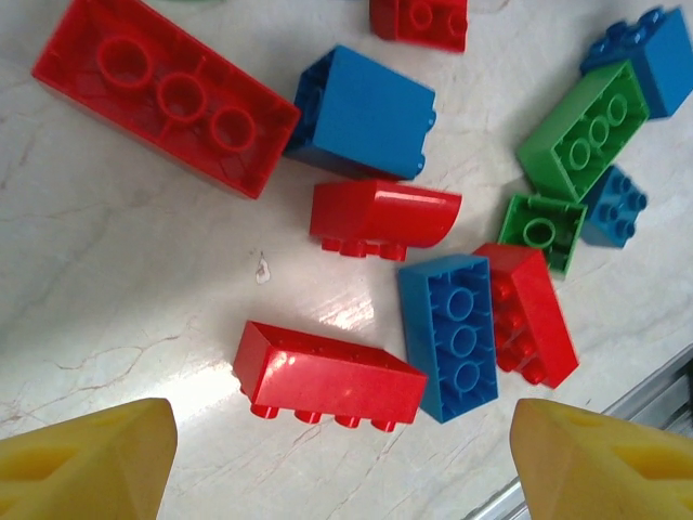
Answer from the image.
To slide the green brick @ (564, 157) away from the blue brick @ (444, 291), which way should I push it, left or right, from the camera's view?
right
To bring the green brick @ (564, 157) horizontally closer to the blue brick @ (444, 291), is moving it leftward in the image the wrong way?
no
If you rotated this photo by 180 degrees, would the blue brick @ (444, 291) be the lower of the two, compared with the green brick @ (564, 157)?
no
